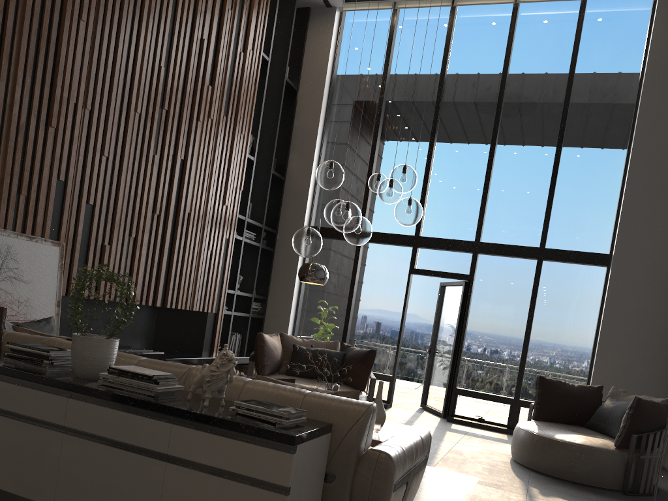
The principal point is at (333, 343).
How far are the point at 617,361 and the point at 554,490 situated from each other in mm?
2977

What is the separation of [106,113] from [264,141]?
139 inches

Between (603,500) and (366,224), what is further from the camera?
(603,500)

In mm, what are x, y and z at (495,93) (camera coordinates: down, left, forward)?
(-3474, -2245, 7940)

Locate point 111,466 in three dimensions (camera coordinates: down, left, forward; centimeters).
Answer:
(54, 98, 252)

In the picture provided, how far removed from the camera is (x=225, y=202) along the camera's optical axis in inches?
276

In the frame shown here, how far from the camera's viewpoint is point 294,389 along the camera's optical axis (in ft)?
8.95

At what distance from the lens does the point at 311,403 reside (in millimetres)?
2653

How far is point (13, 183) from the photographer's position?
435 cm

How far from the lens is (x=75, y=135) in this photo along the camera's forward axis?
4808 millimetres

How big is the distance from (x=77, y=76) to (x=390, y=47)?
5142 millimetres

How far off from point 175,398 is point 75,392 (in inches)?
17.7

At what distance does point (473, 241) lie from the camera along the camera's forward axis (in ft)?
26.3

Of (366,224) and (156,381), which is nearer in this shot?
(156,381)

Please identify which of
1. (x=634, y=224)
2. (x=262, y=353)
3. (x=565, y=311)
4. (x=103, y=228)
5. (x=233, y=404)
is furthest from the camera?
(x=565, y=311)

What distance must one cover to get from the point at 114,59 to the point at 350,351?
3.83m

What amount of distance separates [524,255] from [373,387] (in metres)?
2.93

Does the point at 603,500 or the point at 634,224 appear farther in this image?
the point at 634,224

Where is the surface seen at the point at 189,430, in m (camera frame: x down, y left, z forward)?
(0.36, 0.60, 2.38)

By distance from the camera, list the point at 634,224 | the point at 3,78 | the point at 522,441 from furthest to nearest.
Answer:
the point at 634,224, the point at 522,441, the point at 3,78

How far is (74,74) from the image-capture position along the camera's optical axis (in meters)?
4.71

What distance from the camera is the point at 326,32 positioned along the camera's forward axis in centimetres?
855

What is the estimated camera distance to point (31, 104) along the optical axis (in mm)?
4403
